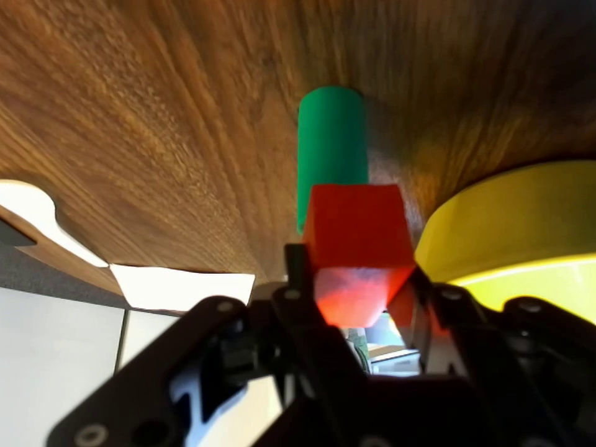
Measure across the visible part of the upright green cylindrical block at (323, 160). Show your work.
Actual span: about 2.8 cm
Opposite edges: (297, 160), (367, 160)
Apparent span = 367 - 297 = 70 px
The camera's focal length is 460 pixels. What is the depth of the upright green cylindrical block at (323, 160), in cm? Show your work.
Depth = focal length * actual span / apparent span = 460 * 2.8 / 70 = 18.4 cm
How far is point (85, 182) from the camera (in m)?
0.27
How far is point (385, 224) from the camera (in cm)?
14.0
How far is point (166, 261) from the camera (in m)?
0.38
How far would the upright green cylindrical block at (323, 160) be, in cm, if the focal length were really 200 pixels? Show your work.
Depth = focal length * actual span / apparent span = 200 * 2.8 / 70 = 8.0 cm
